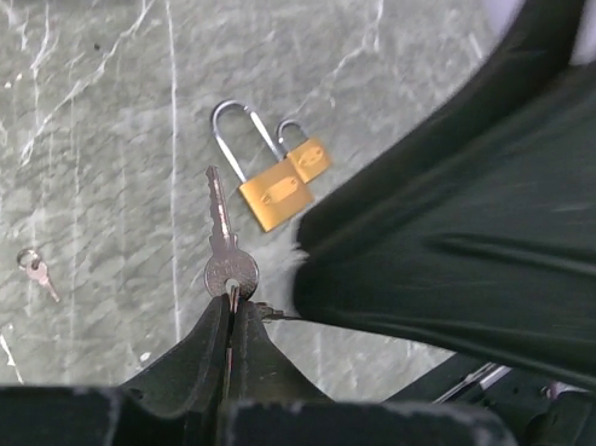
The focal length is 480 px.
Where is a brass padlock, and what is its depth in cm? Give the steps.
Position in the image: (277, 193)
Edge pixels: (220, 103), (291, 217)
Size in pixels = sqrt((291 - 220)^2 + (217 - 103)^2) = 134 px
Actual size: about 11.7 cm
Depth = focal length * actual size / size in pixels = 480 * 11.7 / 134 = 41.9 cm
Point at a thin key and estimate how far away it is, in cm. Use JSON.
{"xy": [35, 270], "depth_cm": 34.0}
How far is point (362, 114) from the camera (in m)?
0.469
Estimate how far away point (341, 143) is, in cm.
45.6
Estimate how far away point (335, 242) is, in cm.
10.3
